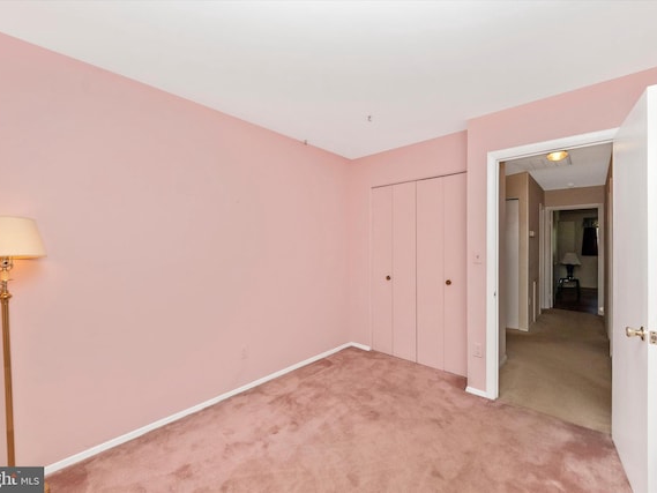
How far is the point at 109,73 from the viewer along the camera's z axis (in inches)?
80.3

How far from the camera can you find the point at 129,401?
6.99 ft

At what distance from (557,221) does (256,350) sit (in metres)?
8.96

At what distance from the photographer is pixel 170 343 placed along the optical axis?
7.63 feet

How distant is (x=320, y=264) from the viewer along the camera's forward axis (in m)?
3.57

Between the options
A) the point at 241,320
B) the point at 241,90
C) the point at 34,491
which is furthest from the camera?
the point at 241,320

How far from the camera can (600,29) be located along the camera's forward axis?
63.0 inches

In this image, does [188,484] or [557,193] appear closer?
[188,484]

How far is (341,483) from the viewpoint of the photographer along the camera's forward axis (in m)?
1.71

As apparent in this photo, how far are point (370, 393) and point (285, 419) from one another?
2.59ft

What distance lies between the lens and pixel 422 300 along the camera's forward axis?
3347 mm

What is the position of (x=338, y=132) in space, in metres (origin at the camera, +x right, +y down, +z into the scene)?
(0.11, -1.14, 3.05)

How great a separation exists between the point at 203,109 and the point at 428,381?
3.14m

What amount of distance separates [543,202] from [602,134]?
4.54m

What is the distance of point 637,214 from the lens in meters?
1.52

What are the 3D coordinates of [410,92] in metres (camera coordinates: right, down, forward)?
(0.62, -1.15, 2.28)

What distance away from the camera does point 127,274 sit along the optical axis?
2128 millimetres

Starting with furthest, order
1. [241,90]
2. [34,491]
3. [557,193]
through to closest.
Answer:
[557,193], [241,90], [34,491]

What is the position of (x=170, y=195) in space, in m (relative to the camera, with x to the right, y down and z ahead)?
(-1.19, -0.38, 2.33)

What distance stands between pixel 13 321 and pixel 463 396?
3151 millimetres

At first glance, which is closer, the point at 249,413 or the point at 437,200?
the point at 249,413

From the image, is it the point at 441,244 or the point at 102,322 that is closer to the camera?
the point at 102,322

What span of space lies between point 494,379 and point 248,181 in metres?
2.76
